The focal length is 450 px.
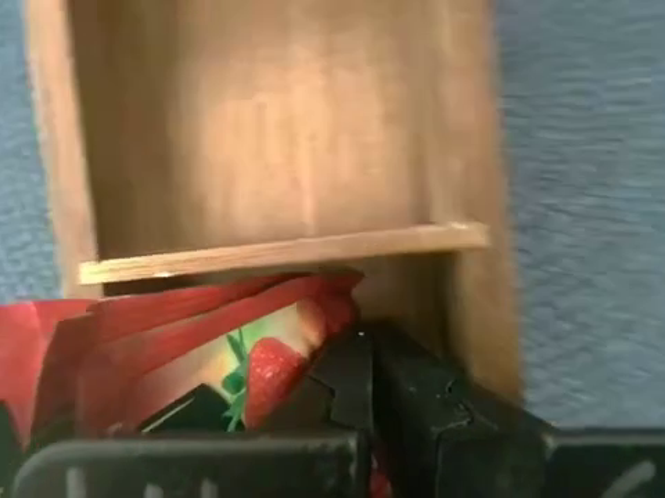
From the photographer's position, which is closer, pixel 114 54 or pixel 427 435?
pixel 427 435

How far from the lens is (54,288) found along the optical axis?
0.432ft

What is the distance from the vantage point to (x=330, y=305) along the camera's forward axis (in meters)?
0.097

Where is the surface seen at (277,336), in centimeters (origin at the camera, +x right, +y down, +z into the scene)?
(-1.1, 1.7, 8.7)

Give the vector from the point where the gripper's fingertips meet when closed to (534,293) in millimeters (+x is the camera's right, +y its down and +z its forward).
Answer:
(46, -8, 10)

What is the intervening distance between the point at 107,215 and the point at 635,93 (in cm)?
13.3

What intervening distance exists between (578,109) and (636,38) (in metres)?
0.022

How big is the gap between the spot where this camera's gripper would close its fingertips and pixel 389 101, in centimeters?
5.7

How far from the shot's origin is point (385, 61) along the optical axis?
0.365 ft

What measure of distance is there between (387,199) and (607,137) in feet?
0.195

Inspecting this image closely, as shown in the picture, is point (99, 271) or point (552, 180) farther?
point (552, 180)

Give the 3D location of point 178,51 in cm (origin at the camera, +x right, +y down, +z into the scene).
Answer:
(-4.0, -5.1, 11.6)

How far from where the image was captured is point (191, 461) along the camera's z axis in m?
0.035

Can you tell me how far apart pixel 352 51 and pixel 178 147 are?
2.01 inches

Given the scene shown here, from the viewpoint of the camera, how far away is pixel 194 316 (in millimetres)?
82

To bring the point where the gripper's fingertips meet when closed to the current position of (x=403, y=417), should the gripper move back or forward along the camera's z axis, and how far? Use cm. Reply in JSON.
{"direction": "back", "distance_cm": 3.5}

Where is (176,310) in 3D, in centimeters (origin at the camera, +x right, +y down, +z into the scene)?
(-2.8, 1.1, 7.9)

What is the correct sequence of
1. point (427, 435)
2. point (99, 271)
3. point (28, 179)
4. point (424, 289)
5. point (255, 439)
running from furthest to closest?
point (28, 179) > point (424, 289) > point (99, 271) > point (427, 435) > point (255, 439)

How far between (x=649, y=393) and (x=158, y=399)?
4.79 inches

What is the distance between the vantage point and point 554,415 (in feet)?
0.398

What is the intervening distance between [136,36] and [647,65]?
13.1 cm

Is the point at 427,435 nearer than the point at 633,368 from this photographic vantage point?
Yes

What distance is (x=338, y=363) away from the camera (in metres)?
0.080

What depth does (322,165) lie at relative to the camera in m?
0.114

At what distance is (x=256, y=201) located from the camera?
11.5cm

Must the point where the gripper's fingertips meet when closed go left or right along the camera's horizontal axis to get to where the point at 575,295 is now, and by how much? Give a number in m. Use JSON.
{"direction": "right", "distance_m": 0.057}

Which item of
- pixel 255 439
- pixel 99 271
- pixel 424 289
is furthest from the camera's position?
pixel 424 289
